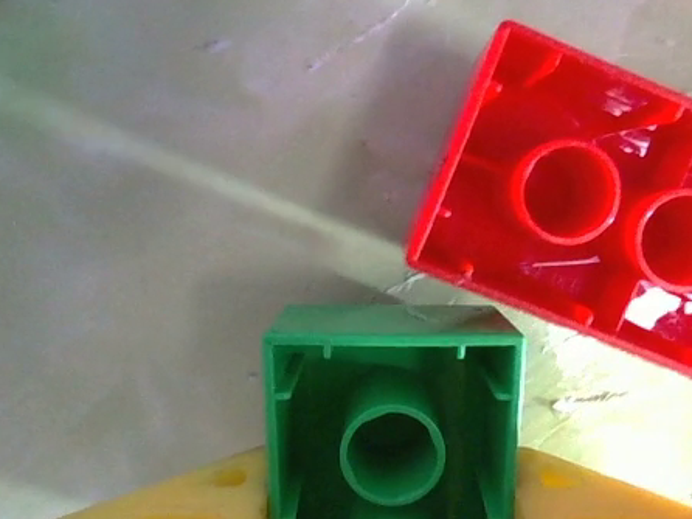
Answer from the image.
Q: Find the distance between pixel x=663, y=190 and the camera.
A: 7.9 centimeters
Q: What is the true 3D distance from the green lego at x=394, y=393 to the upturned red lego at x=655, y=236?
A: 4.3 centimeters
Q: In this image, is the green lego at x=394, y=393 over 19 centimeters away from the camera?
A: no
